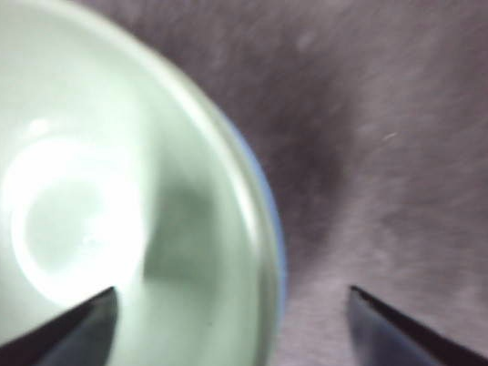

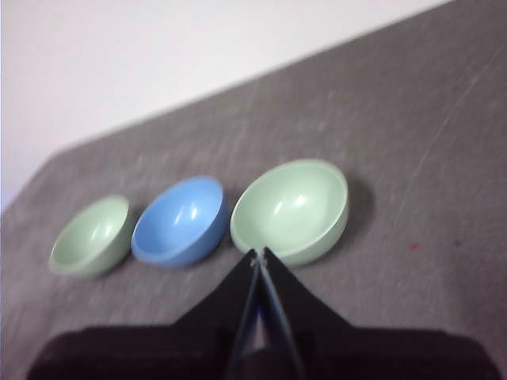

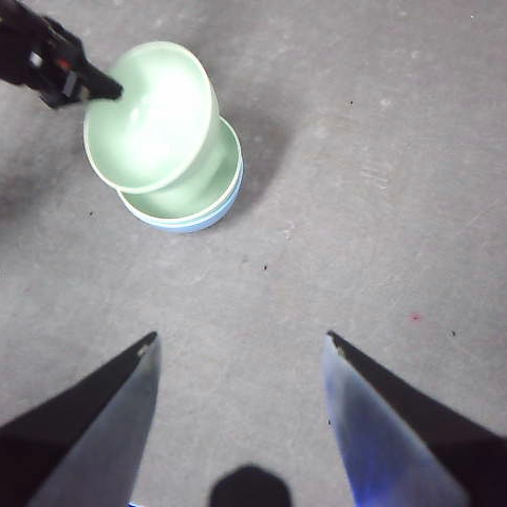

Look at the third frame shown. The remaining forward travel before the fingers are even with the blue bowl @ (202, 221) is 35.8 cm.
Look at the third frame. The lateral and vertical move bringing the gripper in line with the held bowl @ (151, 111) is 8.4 cm to the left and 3.4 cm up.
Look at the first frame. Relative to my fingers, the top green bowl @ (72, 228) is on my left.
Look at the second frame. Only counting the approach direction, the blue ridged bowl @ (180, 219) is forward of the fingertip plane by 36.7 cm.
